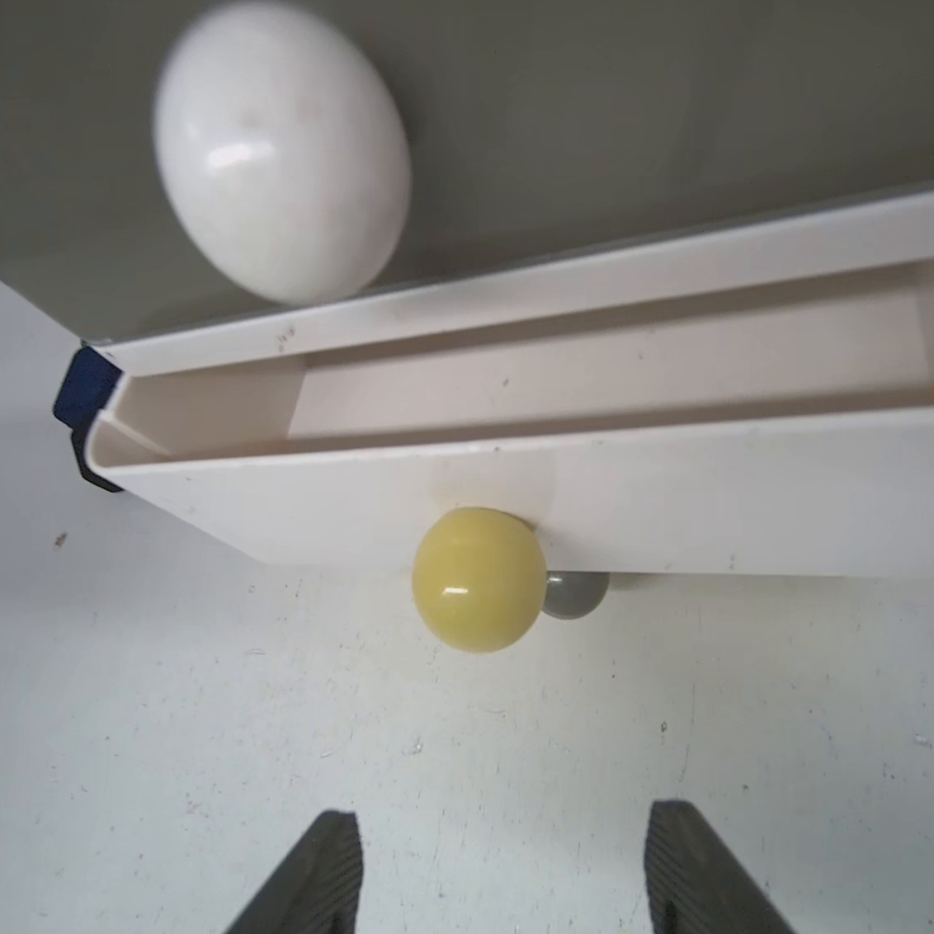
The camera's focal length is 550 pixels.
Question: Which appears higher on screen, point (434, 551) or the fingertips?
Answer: point (434, 551)

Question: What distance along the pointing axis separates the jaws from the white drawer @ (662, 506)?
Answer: 1.3 in

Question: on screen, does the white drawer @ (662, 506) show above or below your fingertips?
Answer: above

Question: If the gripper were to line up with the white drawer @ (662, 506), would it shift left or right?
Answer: right

